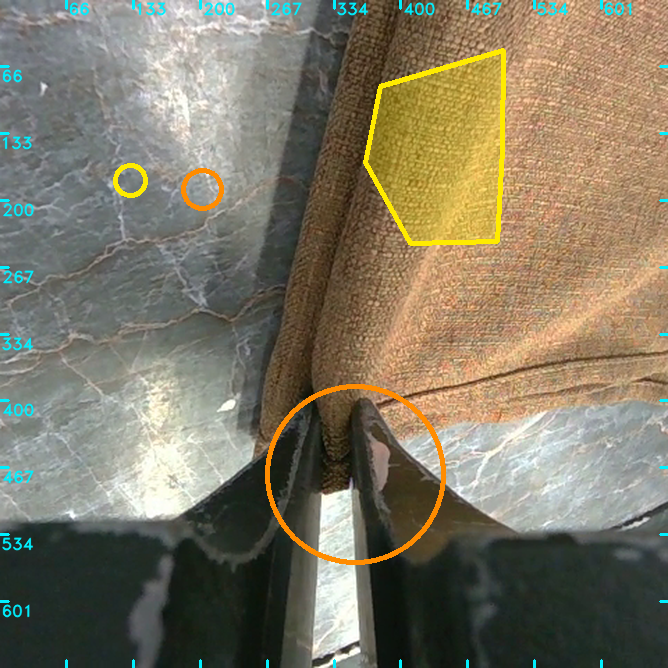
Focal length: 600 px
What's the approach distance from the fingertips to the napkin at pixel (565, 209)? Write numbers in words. five centimetres
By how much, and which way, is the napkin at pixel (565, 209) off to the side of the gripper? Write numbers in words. six centimetres right
